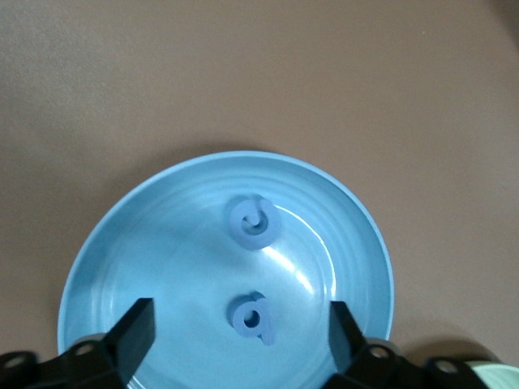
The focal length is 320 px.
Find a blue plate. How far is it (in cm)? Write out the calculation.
Pixel: (165, 245)
Endpoints: (71, 269), (390, 269)
Apparent span = 390 - 71 = 319 px
Real span ~ 18.7 cm
Distance = focal length * real span / apparent span = 320 * 18.7 / 319 = 18.8 cm
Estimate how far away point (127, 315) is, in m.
0.131
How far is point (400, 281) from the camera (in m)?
0.242
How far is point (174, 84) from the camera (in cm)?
18.8
